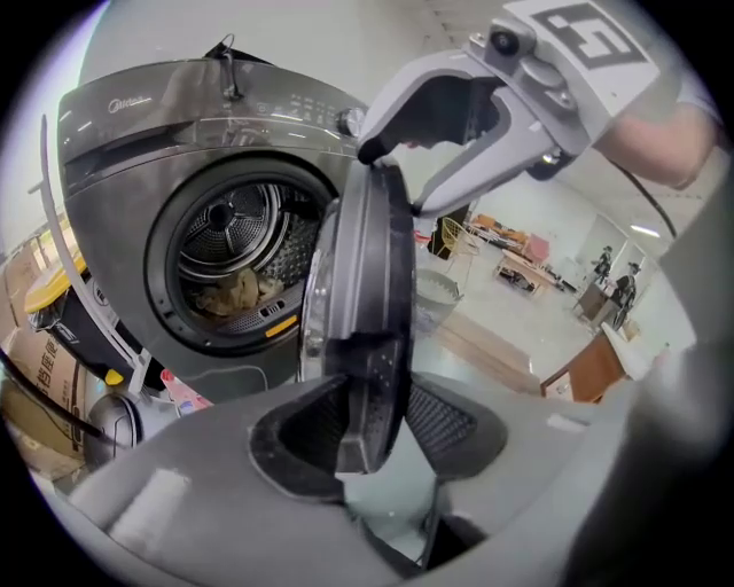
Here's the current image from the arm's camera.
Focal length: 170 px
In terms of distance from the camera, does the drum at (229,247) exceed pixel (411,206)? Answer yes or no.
Yes

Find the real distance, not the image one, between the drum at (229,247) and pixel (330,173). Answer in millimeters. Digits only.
488

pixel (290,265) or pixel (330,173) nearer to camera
pixel (330,173)

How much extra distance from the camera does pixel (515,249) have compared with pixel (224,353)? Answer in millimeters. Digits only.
3407

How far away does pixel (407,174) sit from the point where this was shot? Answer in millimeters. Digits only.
2052

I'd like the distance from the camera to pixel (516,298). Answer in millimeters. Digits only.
2094

